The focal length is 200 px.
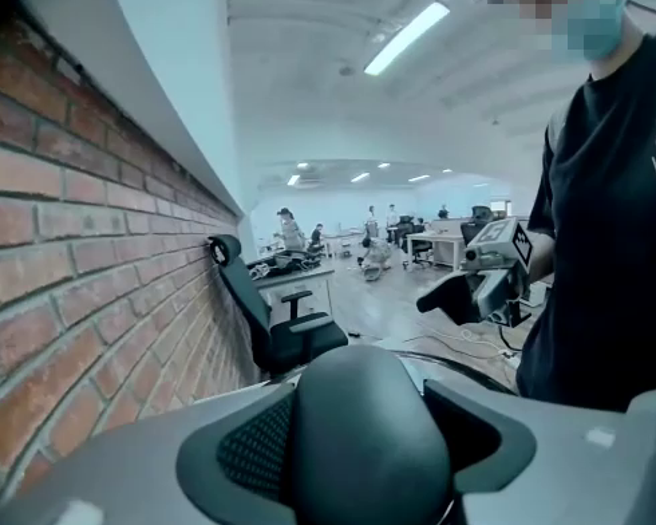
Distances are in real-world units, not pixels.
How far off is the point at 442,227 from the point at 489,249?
378.9 cm

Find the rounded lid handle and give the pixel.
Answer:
[366,478]

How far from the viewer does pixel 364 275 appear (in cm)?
388.4

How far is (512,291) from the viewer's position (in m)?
0.214

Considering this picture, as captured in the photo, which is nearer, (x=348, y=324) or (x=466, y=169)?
(x=348, y=324)

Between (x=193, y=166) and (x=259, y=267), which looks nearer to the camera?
(x=193, y=166)

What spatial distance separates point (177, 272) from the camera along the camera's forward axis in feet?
1.977

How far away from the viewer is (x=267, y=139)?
2.485 meters

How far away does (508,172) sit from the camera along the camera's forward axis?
3.487 meters

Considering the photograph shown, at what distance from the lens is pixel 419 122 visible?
287.1cm

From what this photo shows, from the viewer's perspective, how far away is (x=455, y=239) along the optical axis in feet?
9.200

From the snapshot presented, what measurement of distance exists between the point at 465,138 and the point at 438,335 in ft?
12.376

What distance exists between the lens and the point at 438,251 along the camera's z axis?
3.658 meters

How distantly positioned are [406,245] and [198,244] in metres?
3.863

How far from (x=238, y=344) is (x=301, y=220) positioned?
14.438 ft

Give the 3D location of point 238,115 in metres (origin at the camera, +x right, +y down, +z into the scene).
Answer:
(-1.191, -1.913, 2.318)

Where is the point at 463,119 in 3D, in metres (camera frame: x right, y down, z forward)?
(2.456, -2.822, 2.967)

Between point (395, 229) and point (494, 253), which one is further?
point (395, 229)
